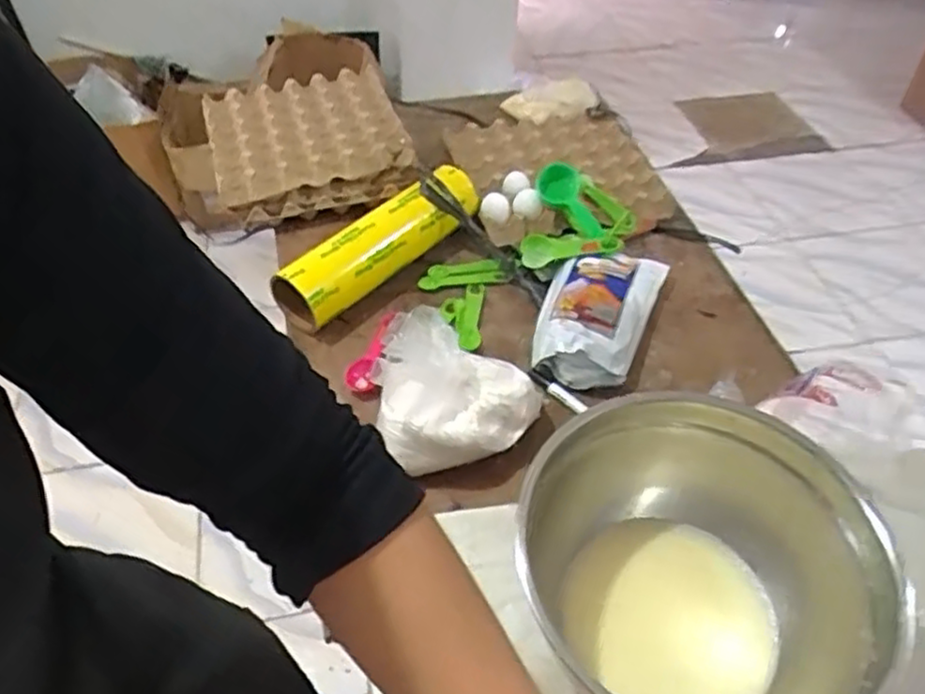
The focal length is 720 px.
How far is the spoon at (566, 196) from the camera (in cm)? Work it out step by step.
Edges: (554, 161), (588, 239)
Actual size across the view ≈ 12.0 cm
Size in the image = √((588 - 554)² + (239 - 161)²) = 85 px
Distance from the camera = focal length · actual size / size in the image = 720 · 12.0 / 85 = 101.6 cm
